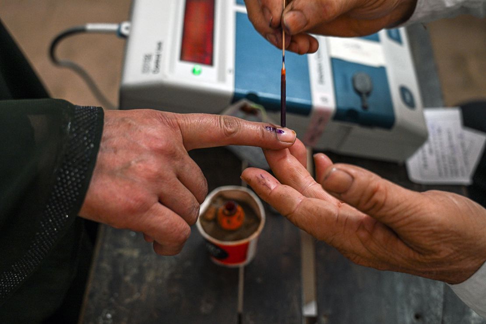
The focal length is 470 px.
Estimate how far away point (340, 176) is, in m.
0.305
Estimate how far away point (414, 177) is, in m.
0.564
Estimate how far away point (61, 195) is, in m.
0.316
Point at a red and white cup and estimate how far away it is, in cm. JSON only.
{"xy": [237, 247], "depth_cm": 44.1}
